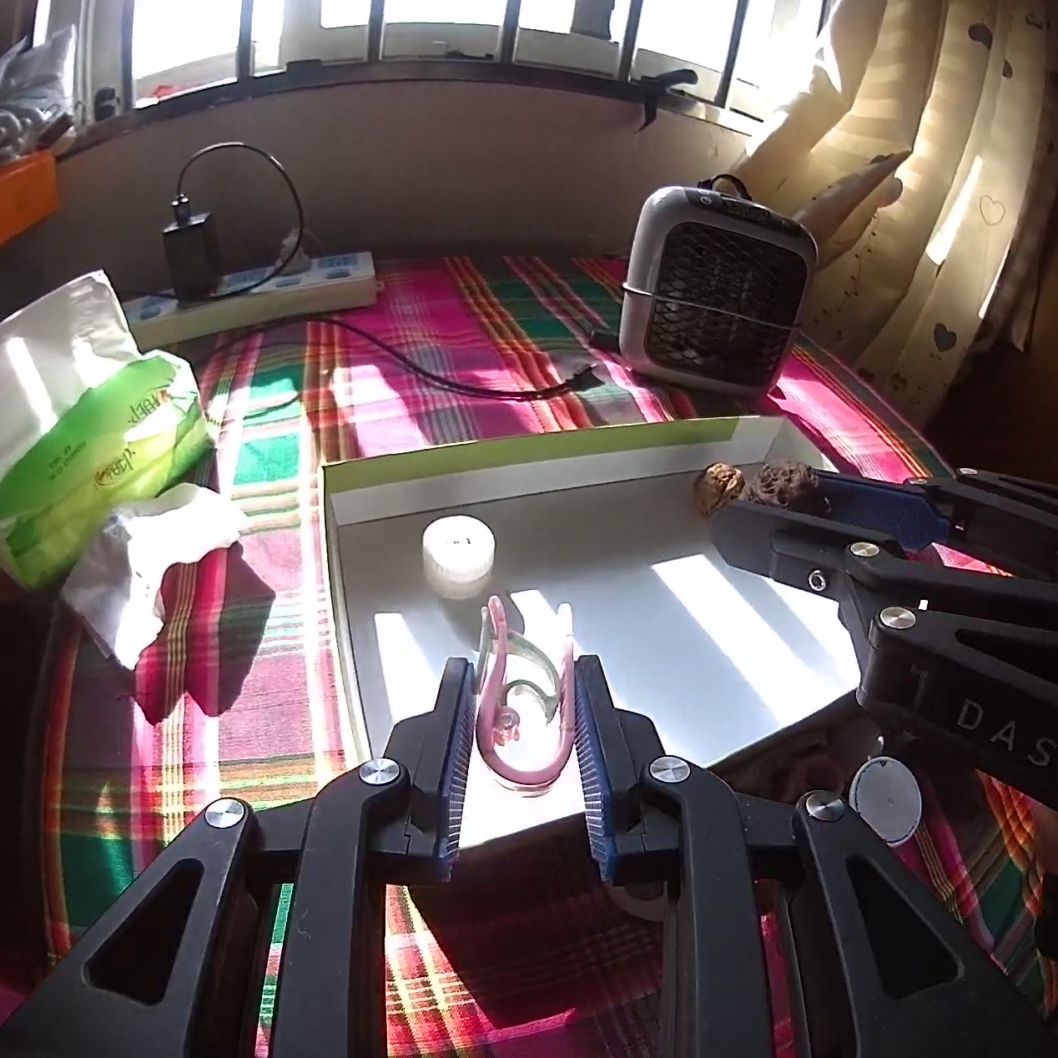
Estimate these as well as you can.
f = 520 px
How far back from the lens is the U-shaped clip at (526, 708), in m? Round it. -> ~0.11 m.
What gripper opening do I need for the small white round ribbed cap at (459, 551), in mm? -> ~27 mm.
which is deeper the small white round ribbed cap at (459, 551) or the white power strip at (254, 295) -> The white power strip.
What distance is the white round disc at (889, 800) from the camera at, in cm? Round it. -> ~12 cm.
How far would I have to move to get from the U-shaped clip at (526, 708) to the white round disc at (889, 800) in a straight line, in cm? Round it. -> ~13 cm.
